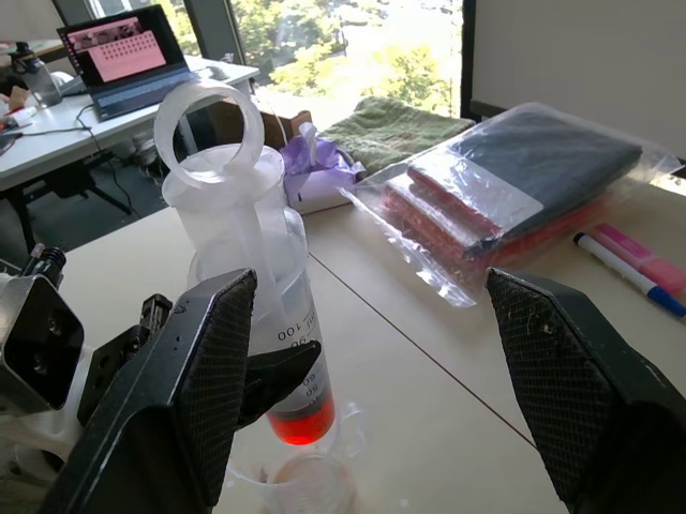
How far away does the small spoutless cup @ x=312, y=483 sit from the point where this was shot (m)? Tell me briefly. The depth of the small spoutless cup @ x=312, y=483 is 0.292 meters.
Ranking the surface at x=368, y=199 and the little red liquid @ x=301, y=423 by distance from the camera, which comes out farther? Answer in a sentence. Of the surface at x=368, y=199 and the little red liquid @ x=301, y=423, the one farther from the camera is the surface at x=368, y=199.
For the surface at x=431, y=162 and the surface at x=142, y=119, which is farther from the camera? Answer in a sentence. Out of the surface at x=431, y=162 and the surface at x=142, y=119, the one further from the camera is the surface at x=142, y=119.
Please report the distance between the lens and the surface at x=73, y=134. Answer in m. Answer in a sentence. Along the camera's viewing axis, the surface at x=73, y=134 is 1.119 meters out.
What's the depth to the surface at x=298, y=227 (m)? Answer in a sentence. Looking through the camera, the surface at x=298, y=227 is about 0.153 meters away.
